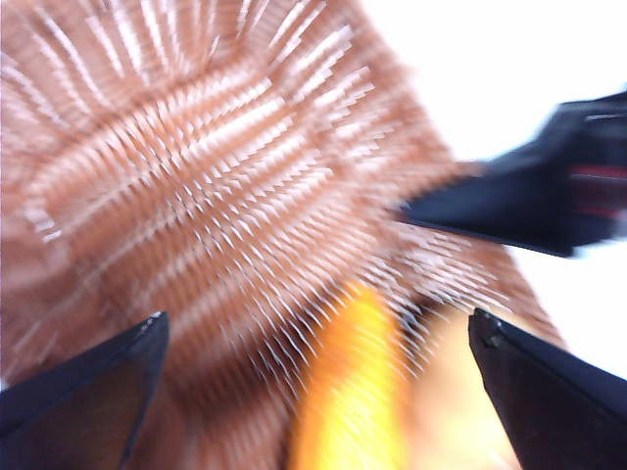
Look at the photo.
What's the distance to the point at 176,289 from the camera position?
19.5 cm.
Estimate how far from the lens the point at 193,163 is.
20.5 cm.
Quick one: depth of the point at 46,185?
18.8 cm.
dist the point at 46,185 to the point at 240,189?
8.0 cm.
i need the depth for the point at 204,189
20.5 cm.
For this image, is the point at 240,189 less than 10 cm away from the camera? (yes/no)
No.
